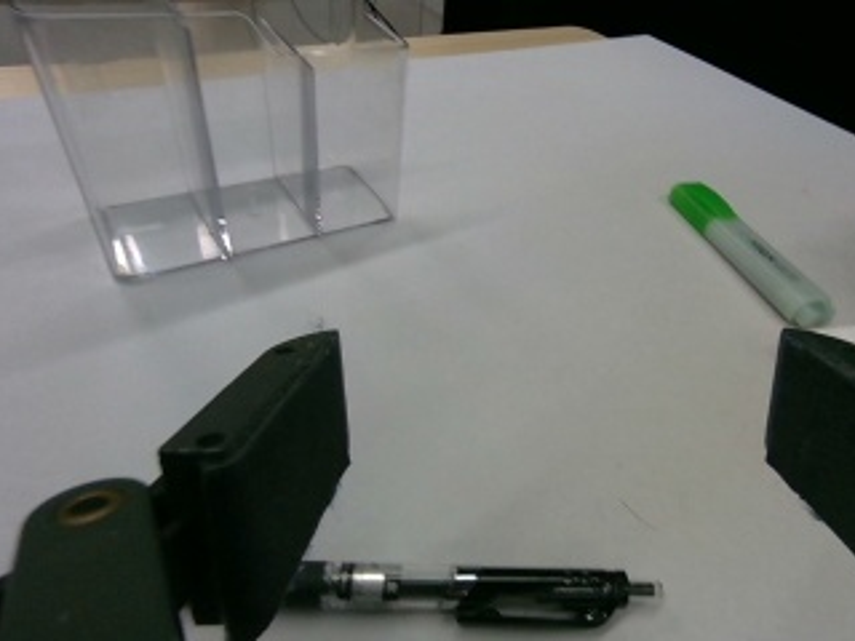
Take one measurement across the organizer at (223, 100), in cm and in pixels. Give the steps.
Actual span ≈ 12.4 cm
Opposite edges: (62, 140), (399, 140)
Span in the image = 399 - 62 = 337 px
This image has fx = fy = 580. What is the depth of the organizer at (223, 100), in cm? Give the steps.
Distance = focal length · actual span / span in the image = 580 · 12.4 / 337 = 21.3 cm
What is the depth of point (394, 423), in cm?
20.4
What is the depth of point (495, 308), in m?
0.260
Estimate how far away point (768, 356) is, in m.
0.268
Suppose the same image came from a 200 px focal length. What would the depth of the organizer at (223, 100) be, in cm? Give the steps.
Distance = focal length · actual span / span in the image = 200 · 12.4 / 337 = 7.4 cm
